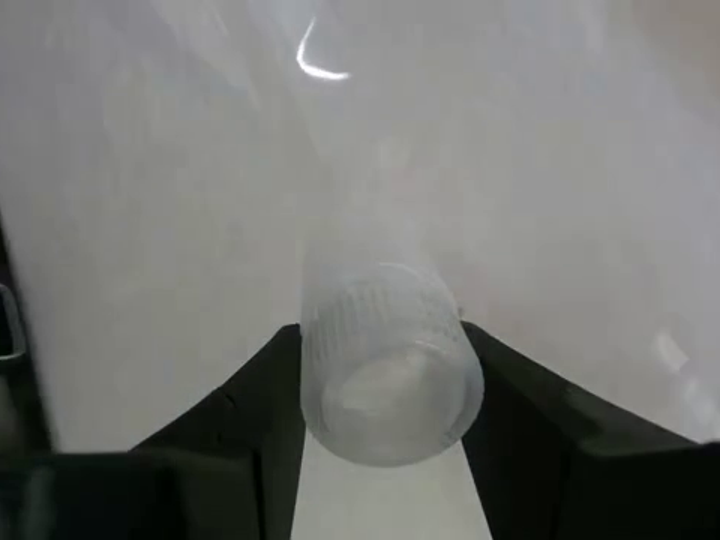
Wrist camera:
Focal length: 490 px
In the real scene, the white-capped medicine bottle at pixel (387, 365) and point (666, 132) are separated by 6.1 in, point to point.
The nearer to the camera, of point (392, 74) and the white-capped medicine bottle at pixel (387, 365), is the white-capped medicine bottle at pixel (387, 365).
In the comparison between point (449, 507) and point (96, 42), the closer to the camera is point (449, 507).
Comparing how far point (666, 435) and point (233, 53) are from the camera, the farther is point (233, 53).
Point (446, 192) appears at a camera distance of 7.8 in.
The estimated depth of point (666, 132) from the camera is 6.9 in.
The real-world distance between point (392, 74) and point (233, 53) is approximately 3.4 in.
